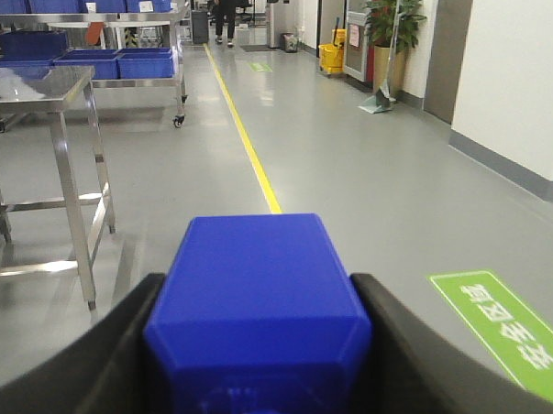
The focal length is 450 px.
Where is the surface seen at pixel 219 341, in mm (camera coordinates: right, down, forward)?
(-11, 26, 88)

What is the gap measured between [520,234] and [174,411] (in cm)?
238.0

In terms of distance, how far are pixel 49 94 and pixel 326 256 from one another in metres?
1.469

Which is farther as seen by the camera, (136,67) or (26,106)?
(136,67)

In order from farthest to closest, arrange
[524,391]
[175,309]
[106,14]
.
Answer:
[106,14] > [175,309] > [524,391]

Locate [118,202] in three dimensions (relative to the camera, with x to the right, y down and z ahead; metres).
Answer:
(-0.839, -0.022, 2.398)

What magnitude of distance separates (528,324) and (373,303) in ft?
5.814

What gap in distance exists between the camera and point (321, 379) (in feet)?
0.283

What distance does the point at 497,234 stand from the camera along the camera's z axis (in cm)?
217.2

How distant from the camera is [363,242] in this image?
208.2cm

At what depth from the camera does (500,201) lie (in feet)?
8.152

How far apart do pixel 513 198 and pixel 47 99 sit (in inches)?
91.24

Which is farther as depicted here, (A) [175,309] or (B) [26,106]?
(B) [26,106]

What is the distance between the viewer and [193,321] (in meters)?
0.090

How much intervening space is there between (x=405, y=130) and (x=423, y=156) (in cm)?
55.0

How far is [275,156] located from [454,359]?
299.7cm

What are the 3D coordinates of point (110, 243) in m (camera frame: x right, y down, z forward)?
(-0.750, 0.164, 2.043)

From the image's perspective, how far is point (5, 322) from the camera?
157.5cm

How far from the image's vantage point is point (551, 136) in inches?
95.42

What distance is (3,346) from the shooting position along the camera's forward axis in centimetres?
147.6

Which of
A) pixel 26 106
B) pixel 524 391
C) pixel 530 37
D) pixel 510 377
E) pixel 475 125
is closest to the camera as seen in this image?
pixel 524 391

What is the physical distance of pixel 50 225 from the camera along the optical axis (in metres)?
2.171

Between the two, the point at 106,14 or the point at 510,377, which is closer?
the point at 510,377
